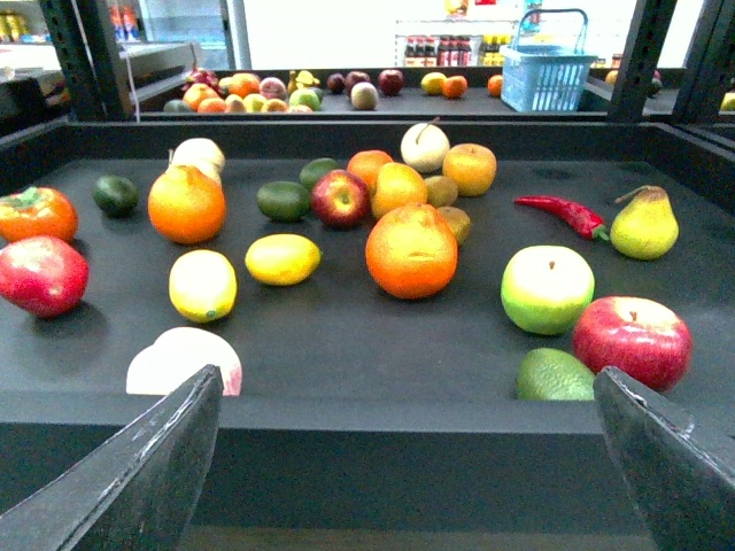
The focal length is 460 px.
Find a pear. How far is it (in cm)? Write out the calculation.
Position in the image: (643, 224)
Edges: (644, 185), (644, 260)
Span in the image = 260 - 185 = 75 px
True span ≈ 9.4 cm
Distance = focal length * true span / span in the image = 460 * 9.4 / 75 = 57.7 cm
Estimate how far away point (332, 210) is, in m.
0.62
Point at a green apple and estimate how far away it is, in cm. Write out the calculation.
Position in the image: (547, 286)
Edges: (500, 290), (594, 290)
Span in the image = 594 - 500 = 94 px
True span ≈ 8.3 cm
Distance = focal length * true span / span in the image = 460 * 8.3 / 94 = 40.6 cm
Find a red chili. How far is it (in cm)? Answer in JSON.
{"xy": [563, 212], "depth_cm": 66.5}
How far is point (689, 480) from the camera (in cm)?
7.4
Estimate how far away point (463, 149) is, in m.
0.74
